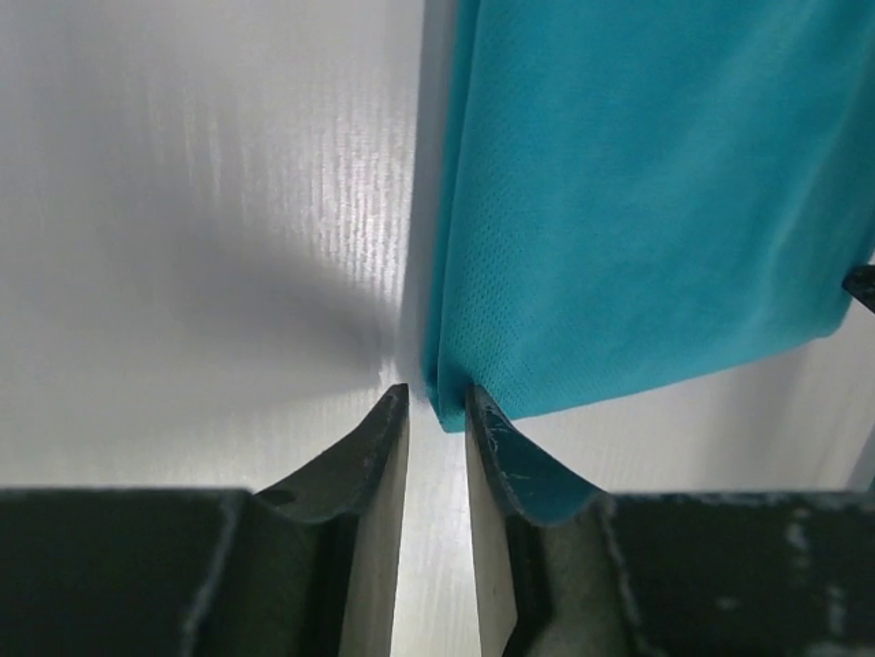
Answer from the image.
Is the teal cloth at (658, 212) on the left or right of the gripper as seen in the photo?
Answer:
right
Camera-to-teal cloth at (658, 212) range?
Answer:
17.0cm
